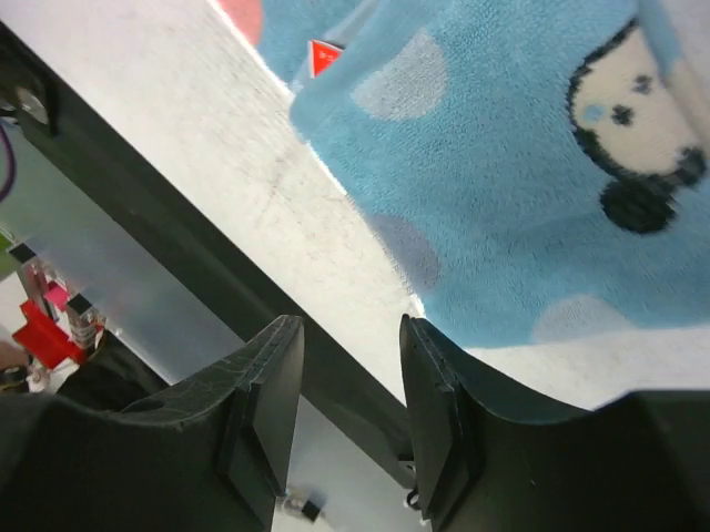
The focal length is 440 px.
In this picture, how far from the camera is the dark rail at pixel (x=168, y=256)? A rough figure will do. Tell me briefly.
I'd say 41 cm.
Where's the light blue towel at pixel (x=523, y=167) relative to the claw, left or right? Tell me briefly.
Confirmed: right.
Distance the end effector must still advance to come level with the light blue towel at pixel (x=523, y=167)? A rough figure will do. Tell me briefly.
3 cm.
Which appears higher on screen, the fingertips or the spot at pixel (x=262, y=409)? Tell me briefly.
In the image, the fingertips appear higher than the spot at pixel (x=262, y=409).
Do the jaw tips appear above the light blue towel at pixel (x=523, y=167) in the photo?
No.
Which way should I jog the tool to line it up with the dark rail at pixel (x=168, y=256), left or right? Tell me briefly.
Left, judging by the image.
